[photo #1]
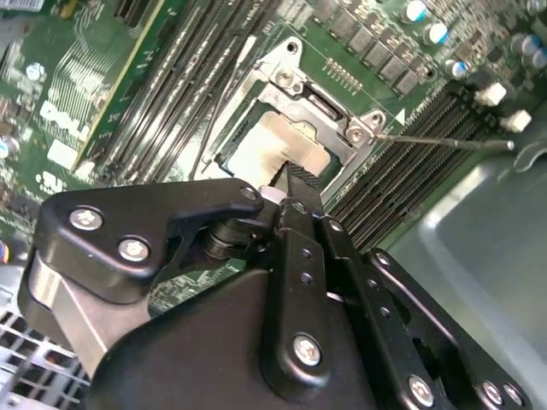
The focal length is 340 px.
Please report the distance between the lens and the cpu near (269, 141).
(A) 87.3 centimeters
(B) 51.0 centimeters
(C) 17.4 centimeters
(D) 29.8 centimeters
(C)

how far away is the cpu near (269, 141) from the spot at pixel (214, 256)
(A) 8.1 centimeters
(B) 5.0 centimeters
(A)

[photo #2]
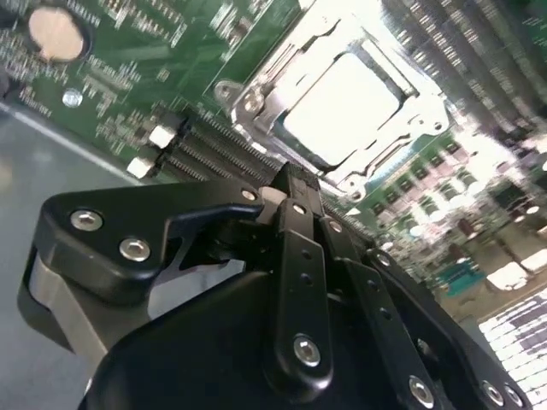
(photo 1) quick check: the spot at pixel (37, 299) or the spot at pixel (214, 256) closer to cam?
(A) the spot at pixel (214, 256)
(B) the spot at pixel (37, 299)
(B)

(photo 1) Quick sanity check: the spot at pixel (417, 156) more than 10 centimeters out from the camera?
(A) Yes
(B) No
(A)

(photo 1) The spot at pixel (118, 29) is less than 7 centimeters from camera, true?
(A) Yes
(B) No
(B)

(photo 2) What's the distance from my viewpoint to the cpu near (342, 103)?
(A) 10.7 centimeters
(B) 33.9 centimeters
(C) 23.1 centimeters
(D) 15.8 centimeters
(D)

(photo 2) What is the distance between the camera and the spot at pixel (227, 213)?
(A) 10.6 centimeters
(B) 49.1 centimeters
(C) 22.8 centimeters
(A)

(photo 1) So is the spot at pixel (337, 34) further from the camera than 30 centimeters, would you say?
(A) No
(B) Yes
(A)

